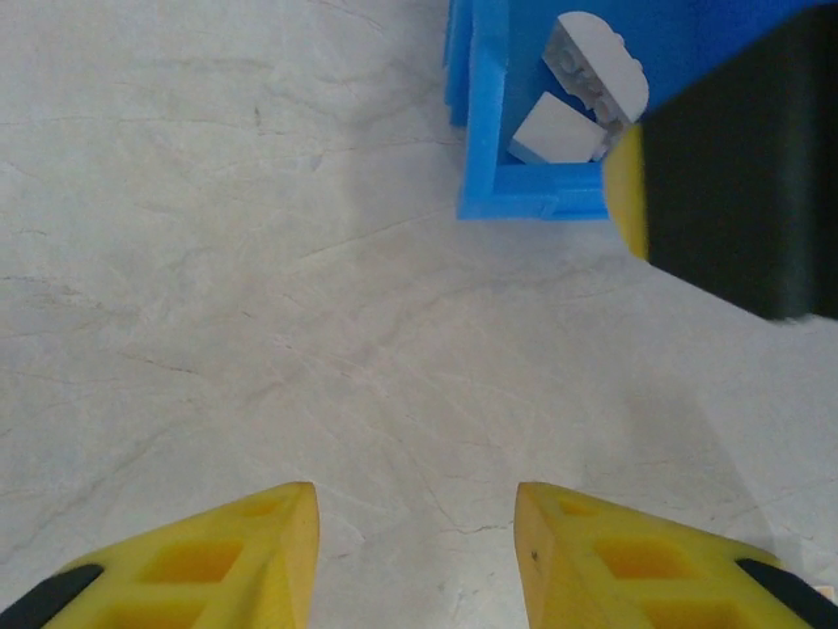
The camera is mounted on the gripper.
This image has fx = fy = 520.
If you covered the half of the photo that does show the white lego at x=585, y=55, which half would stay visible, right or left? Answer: Left
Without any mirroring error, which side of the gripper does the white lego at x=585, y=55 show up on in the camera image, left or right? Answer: Right
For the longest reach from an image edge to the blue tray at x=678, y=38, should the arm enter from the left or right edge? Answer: Left
